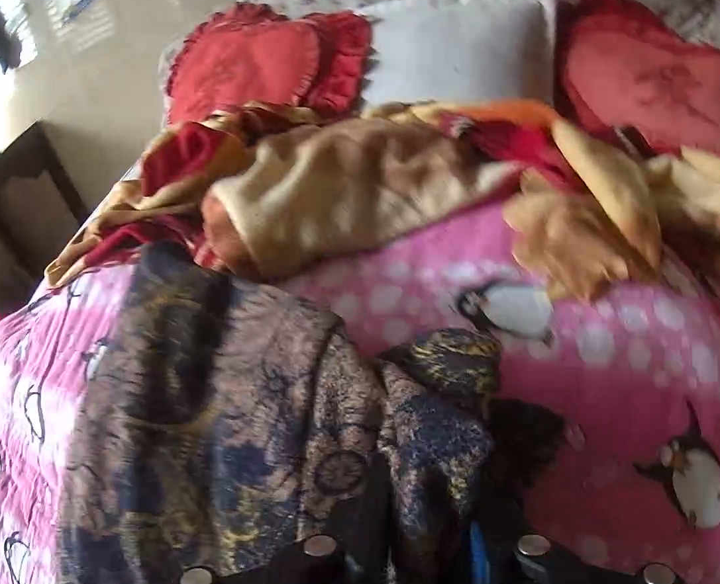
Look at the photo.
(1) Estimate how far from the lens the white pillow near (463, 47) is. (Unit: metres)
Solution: approx. 0.489 m
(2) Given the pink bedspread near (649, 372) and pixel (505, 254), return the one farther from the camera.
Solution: pixel (505, 254)
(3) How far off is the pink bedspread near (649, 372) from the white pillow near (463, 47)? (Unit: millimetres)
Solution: approx. 513 mm
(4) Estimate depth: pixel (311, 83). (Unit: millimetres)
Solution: approx. 534 mm
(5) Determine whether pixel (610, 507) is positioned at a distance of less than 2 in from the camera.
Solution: no
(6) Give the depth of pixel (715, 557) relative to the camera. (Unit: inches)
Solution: approx. 3.8 in
